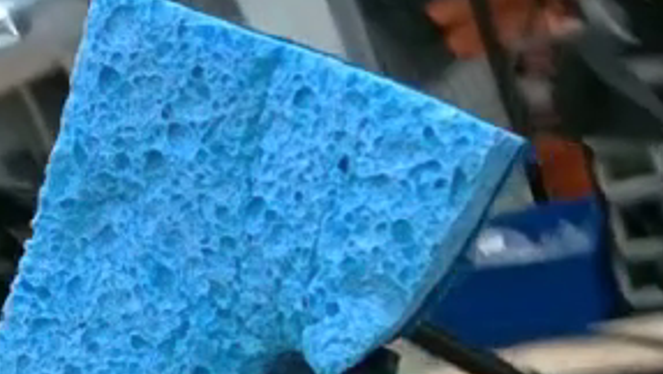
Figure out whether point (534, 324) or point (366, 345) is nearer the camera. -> point (366, 345)
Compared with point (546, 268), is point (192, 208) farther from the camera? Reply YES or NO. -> NO.
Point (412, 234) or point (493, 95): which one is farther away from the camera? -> point (493, 95)
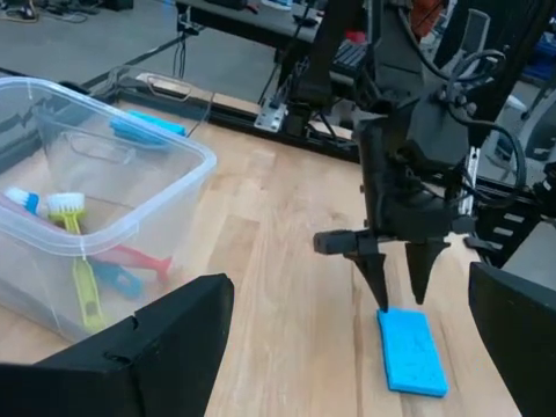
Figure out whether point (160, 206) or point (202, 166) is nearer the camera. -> point (160, 206)
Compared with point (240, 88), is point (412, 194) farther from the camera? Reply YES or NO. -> NO.
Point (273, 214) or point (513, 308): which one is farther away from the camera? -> point (273, 214)
